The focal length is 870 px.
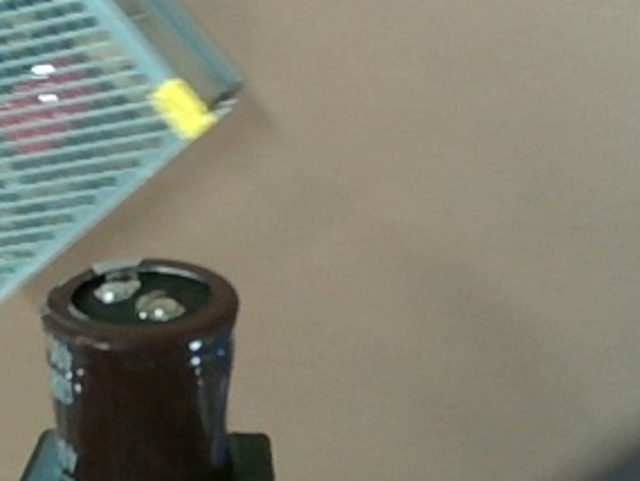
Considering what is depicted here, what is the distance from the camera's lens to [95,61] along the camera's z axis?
0.879 ft

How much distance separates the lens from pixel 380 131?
0.308 m

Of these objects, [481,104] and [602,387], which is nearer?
[481,104]

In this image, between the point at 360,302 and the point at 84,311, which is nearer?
the point at 84,311

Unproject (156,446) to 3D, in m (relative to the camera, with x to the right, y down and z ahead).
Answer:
(-0.024, 0.030, 0.127)

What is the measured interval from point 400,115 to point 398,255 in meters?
0.052

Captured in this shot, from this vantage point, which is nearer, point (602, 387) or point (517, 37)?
point (517, 37)

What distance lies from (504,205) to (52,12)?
16.7 cm

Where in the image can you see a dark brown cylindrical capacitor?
(138, 468)

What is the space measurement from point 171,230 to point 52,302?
0.198 metres

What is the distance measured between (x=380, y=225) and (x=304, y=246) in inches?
1.15

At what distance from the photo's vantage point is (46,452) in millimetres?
148

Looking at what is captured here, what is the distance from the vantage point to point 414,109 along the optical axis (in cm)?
30.3

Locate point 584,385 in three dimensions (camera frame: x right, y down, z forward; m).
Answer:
(0.096, 0.052, 0.338)

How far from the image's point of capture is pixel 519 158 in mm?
307

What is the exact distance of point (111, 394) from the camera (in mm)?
124

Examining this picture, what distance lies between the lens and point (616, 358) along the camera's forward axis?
13.08 inches

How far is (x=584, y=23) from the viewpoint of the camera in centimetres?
28.8

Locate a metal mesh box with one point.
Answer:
(23, 95)
